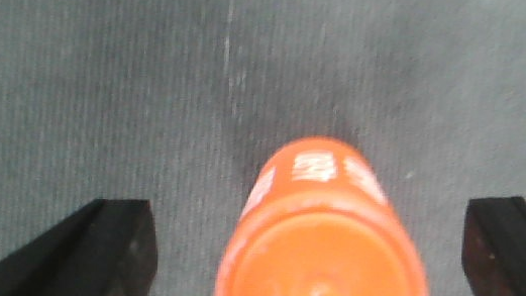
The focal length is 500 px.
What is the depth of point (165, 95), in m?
0.183
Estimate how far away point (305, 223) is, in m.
0.108
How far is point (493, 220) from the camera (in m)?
0.096
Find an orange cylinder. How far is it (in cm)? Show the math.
Pixel: (322, 271)
Opposite edges: (228, 244), (412, 244)
Span in the image = 412 − 228 = 184 px
Actual span ≈ 4.1 cm
Distance from the camera = focal length × actual span / span in the image = 500 × 4.1 / 184 = 11.1 cm
